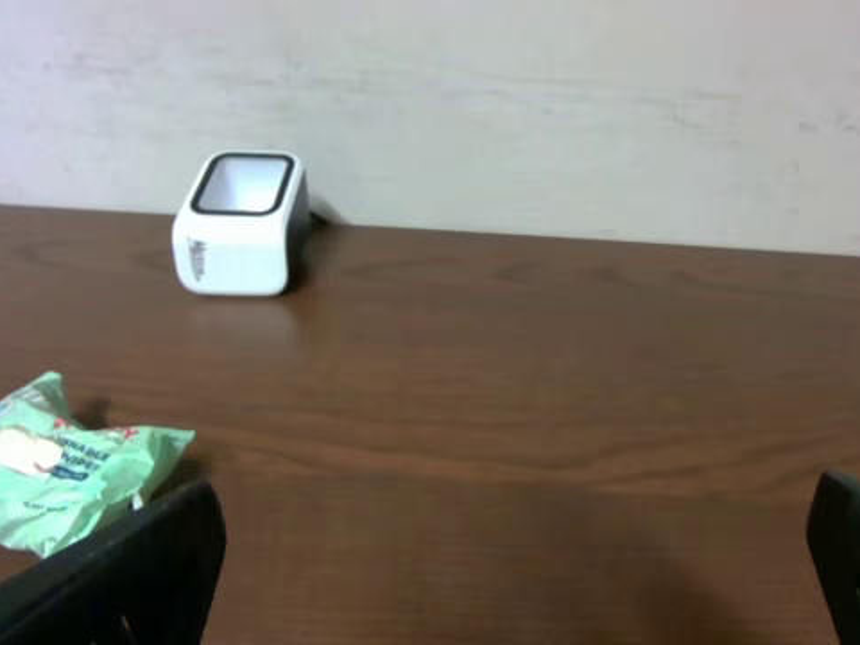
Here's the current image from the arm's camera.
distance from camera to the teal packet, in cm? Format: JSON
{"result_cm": 25.6}

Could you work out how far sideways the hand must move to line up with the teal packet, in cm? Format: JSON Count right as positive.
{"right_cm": -20.7}

